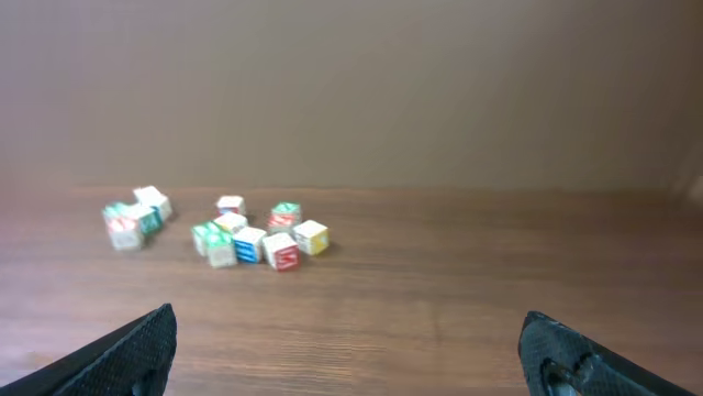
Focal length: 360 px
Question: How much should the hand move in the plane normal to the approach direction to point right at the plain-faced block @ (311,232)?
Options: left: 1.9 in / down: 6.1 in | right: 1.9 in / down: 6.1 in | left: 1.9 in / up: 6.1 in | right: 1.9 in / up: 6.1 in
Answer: left: 1.9 in / down: 6.1 in

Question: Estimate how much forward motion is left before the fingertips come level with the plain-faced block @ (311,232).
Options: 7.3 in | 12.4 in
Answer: 12.4 in

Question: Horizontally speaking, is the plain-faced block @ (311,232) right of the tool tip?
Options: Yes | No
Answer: No

